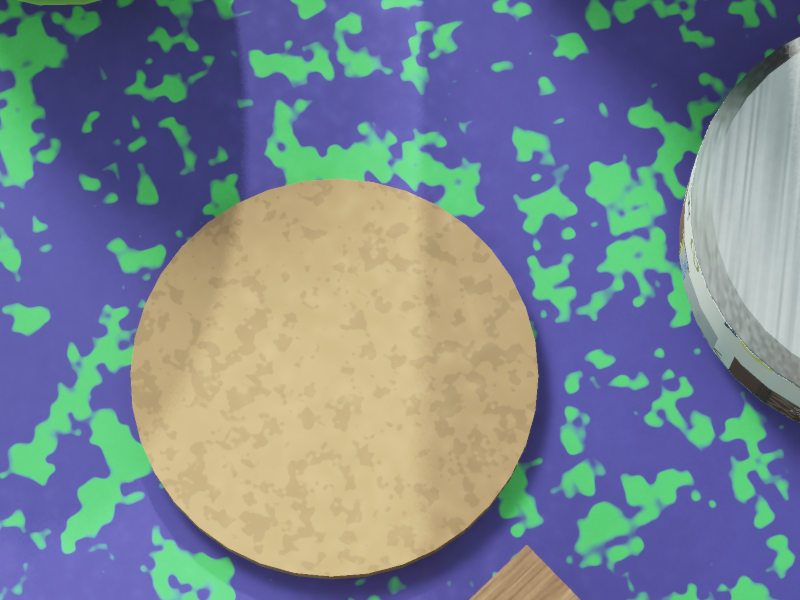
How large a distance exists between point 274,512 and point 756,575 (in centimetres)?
10.2

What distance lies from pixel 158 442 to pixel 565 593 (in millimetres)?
99

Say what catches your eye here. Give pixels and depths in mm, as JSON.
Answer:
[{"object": "coaster", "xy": [334, 378], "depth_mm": 609}]

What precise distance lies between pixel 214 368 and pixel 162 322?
15 mm

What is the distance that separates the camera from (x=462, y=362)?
2.002ft

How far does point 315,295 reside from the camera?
61.4cm

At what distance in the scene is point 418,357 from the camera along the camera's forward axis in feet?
2.003

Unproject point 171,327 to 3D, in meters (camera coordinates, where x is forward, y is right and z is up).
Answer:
(0.612, -0.049, -0.006)

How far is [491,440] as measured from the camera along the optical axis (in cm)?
60.6

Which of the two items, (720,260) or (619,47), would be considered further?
(619,47)

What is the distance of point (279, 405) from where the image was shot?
1.995 ft

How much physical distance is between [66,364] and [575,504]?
112 millimetres

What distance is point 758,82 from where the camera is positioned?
1.947ft

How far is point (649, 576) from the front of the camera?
60.3cm

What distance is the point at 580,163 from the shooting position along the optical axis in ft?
2.051

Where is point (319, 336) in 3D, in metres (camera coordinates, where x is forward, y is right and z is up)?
(0.612, -0.017, -0.008)

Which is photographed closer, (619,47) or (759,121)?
(759,121)
